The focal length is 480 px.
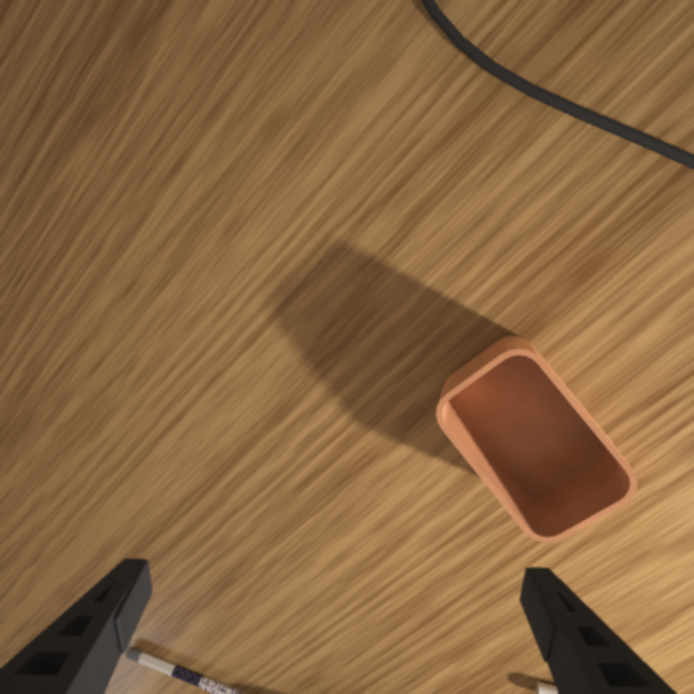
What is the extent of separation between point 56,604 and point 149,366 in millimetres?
248

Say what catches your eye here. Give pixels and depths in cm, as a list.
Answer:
- pencil (180, 672): 39.4 cm
- bin (533, 441): 29.6 cm

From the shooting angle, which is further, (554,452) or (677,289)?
(554,452)

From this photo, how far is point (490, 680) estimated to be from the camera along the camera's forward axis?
13.03 inches

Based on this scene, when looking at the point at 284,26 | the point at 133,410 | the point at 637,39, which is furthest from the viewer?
the point at 133,410

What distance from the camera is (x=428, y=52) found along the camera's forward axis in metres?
0.282

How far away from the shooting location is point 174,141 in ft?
1.089

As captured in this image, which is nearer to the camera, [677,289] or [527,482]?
[677,289]

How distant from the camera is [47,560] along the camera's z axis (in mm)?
423

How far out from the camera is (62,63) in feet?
1.133

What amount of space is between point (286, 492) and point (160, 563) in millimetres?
134

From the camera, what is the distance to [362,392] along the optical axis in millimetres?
324

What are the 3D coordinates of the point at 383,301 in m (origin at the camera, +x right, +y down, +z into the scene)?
(0.023, -0.029, 0.311)

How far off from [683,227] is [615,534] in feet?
0.601

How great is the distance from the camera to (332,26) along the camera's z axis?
0.962 ft

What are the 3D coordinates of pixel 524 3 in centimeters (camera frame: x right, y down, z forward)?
(9.8, -18.9, 26.5)

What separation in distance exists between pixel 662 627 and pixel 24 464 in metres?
0.489

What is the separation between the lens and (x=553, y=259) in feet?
0.921
